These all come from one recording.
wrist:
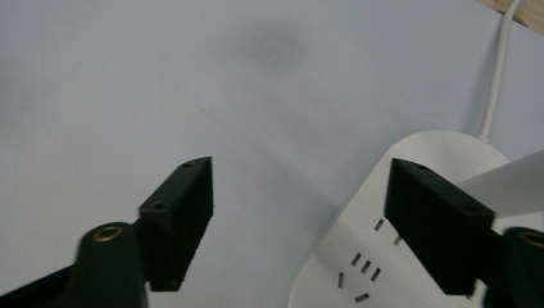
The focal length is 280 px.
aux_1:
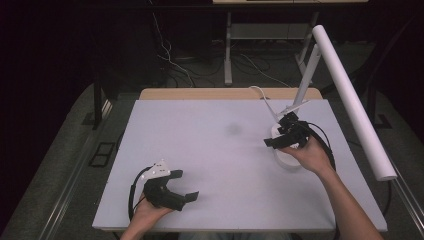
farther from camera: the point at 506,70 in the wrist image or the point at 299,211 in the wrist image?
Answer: The point at 506,70 in the wrist image.
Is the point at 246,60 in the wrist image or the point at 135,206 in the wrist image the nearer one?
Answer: The point at 135,206 in the wrist image.
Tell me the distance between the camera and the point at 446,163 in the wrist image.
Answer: 17.6 cm.
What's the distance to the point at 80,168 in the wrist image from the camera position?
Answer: 20.9 cm.
